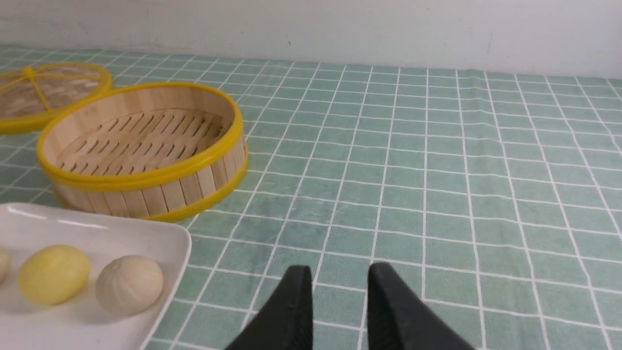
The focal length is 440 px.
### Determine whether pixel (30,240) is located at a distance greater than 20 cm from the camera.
yes

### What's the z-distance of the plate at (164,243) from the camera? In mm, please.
about 426 mm

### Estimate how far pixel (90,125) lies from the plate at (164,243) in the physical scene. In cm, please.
about 24 cm

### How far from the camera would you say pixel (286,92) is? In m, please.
about 0.72 m

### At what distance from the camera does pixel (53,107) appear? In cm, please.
about 64 cm

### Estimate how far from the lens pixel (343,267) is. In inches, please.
about 16 in

